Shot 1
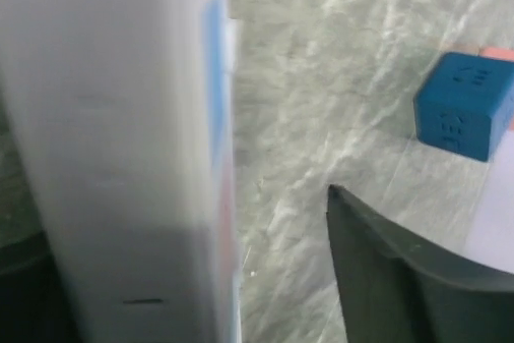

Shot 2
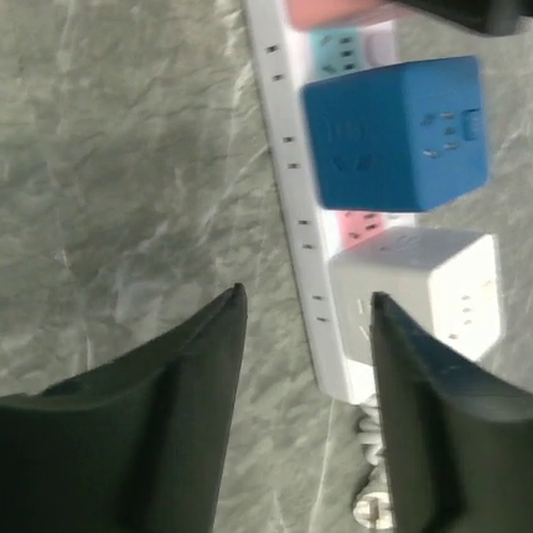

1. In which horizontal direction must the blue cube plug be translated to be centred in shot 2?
left
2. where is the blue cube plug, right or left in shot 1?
right
